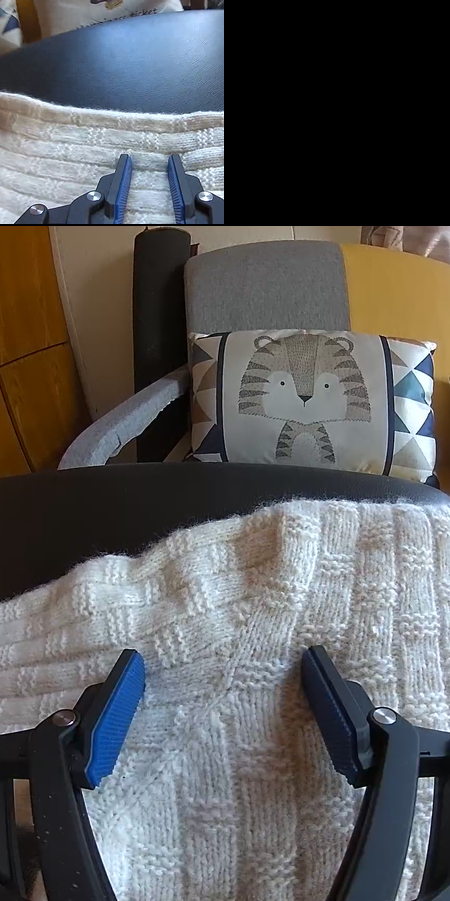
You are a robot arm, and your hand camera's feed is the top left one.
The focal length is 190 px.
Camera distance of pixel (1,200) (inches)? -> It's 4.7 in away.
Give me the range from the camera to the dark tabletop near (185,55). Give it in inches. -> 8.0 in or so.
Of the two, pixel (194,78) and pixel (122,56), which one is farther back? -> It's pixel (122,56).
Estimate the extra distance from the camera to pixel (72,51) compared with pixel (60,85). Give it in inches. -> 1.5 in farther.
